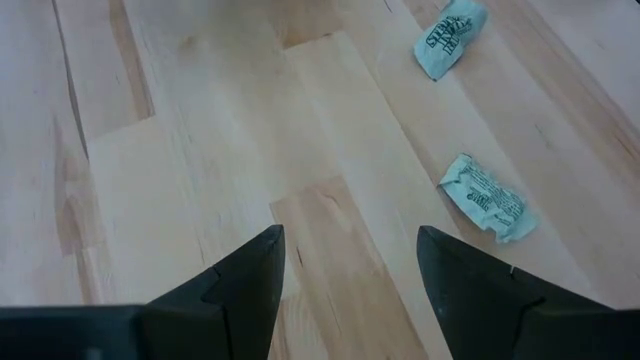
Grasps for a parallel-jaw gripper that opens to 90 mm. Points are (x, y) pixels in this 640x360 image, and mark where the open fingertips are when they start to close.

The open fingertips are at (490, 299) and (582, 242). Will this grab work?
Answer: No

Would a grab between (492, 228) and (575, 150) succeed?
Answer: No

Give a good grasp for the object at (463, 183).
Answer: [[440, 239], [529, 167]]

